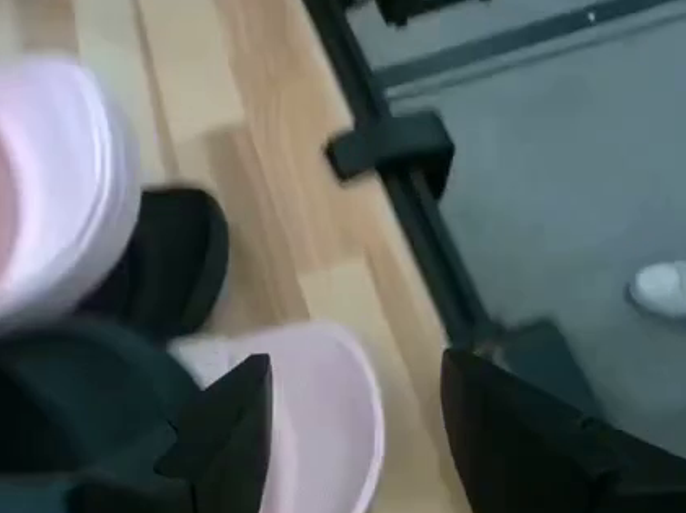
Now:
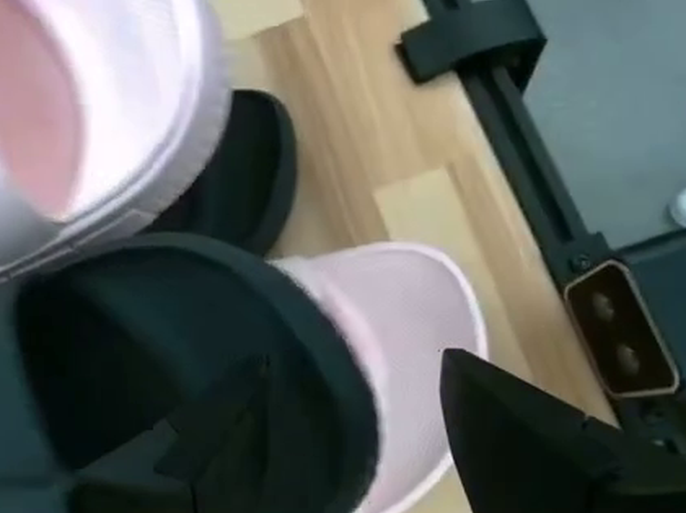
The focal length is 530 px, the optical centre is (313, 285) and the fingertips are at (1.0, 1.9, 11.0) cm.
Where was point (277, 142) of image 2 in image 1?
[207, 227]
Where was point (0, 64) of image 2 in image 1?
out of view
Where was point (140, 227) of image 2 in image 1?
[69, 303]
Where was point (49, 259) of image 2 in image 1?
out of view
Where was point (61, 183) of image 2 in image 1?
out of view
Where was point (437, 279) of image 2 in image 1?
[349, 362]
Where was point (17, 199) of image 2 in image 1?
out of view
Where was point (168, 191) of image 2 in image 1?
[96, 269]
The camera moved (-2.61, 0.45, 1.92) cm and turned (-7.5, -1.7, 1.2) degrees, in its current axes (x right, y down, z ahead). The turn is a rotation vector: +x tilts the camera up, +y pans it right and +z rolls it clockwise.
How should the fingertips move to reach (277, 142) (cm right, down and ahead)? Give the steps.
Same point in image 1: (207, 227)
Lens distortion: small
With the camera's turn undone = (207, 227) rotated by (7.5, 1.7, -1.2) degrees = (219, 158)
Shift in x = 219 − 277 = -58 px
Pixels from centre = 219 − 313 = -94 px
Depth = (focal length × move right − pixels from centre × move ahead) / shift = (530 × (-2.61) − (-94) × 1.92) / (-58) = (-1383.3 − (-180.48)) / (-58) = -1202.82 / (-58) = 20.7 cm
Right of the camera = (x − centre x) × depth / focal length = (277 − 313) × 20.7 / 530 = -1.4 cm
Down from the camera = (y − centre y) × depth / focal length = (142 − 285) × 20.7 / 530 = -5.6 cm
Offset = (right, down, depth) − fingertips = (-1.4, -5.6, 20.7) − (1.0, 1.9, 11.0) = (-2.4, -7.5, 9.7) cm
If I closed now, would that point be between the fingertips? no
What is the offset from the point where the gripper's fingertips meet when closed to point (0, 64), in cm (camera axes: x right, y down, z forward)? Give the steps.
Same point in image 1: out of view, so can't triangulate
Depth by eye ≈ 13.5 cm
Right of the camera = (x − centre x) × depth / focal length = (0 − 313) × 13.5 / 530 = -8.0 cm
Down from the camera = (y − centre y) × depth / focal length = (64 − 285) × 13.5 / 530 = -5.6 cm
Offset = (right, down, depth) − fingertips = (-8.0, -5.6, 13.5) − (1.0, 1.9, 11.0) = (-9.0, -7.5, 2.5) cm
If I closed now, would that point be between the fingertips? no
